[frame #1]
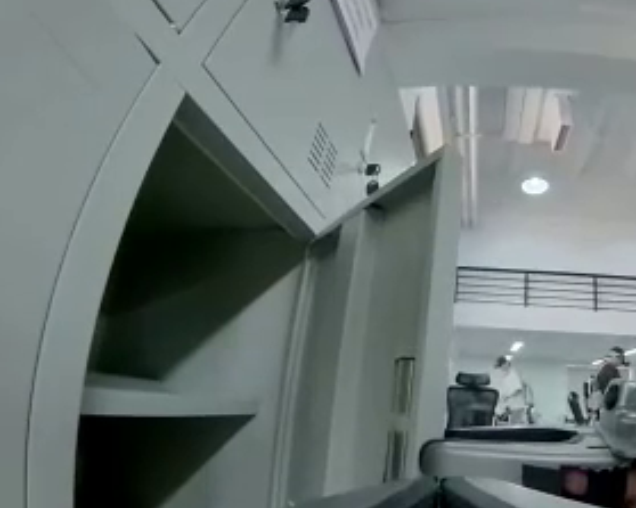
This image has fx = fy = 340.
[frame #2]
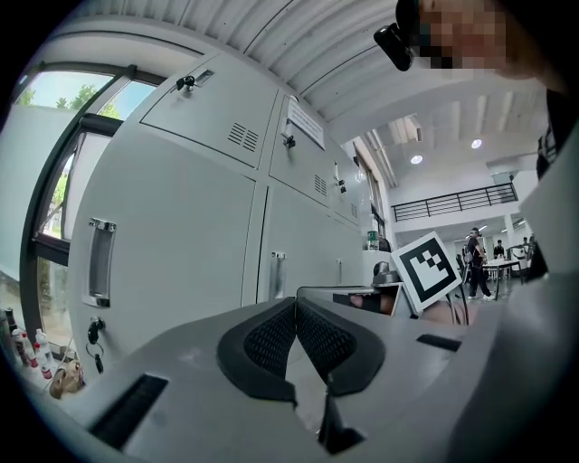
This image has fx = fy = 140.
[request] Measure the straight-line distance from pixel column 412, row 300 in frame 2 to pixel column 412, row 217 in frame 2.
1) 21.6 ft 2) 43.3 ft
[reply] 1)
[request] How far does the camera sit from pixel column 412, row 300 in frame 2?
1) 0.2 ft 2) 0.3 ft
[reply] 2)
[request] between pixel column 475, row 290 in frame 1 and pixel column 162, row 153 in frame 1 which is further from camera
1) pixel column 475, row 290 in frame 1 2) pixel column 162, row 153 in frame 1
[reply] 1)
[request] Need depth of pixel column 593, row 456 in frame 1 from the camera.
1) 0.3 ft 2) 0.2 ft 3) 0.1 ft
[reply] 1)
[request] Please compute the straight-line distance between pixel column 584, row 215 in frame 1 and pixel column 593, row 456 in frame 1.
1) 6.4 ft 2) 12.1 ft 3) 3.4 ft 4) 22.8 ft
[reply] 4)
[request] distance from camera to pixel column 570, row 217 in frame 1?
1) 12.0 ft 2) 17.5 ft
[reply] 2)
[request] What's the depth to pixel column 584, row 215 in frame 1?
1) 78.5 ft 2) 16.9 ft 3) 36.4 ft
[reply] 2)
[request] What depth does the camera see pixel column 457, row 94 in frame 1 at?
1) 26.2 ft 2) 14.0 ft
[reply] 2)
